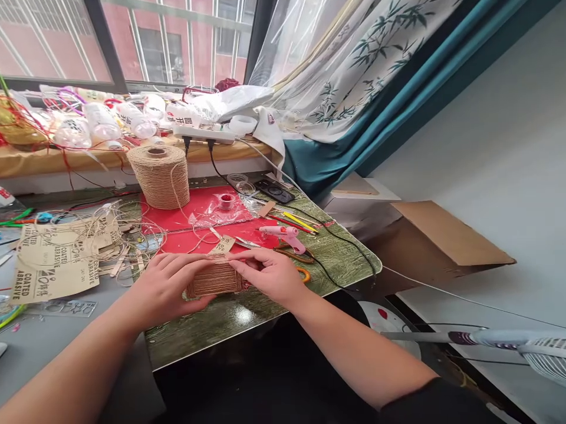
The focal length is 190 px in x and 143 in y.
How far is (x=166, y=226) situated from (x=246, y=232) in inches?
8.30

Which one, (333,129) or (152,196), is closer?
(152,196)

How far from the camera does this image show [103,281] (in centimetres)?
29.3

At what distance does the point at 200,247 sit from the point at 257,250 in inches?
7.81

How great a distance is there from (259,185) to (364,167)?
64.0 cm

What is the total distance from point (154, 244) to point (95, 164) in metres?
0.301

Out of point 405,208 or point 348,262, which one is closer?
point 348,262

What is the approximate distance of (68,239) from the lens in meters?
0.318

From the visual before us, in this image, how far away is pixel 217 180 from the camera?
2.115ft

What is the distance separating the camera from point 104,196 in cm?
44.8

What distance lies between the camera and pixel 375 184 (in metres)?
1.047

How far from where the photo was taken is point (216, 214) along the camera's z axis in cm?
51.0

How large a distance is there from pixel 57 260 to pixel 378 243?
1253mm

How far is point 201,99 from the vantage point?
1.991 ft

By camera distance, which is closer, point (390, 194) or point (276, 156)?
point (276, 156)

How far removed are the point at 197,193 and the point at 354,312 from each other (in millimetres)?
653

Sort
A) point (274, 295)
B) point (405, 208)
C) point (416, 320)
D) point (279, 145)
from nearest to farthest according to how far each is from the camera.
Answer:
point (274, 295) → point (279, 145) → point (405, 208) → point (416, 320)

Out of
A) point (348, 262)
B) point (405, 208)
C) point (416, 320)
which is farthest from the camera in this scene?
point (416, 320)

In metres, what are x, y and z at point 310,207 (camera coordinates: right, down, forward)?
(0.085, -0.020, 0.670)

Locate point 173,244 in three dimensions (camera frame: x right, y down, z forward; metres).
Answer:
(-0.261, 0.104, 0.402)

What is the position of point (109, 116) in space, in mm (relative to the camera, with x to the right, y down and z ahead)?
(-419, -313, 382)

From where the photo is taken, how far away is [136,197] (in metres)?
0.484

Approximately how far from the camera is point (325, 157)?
0.769 m
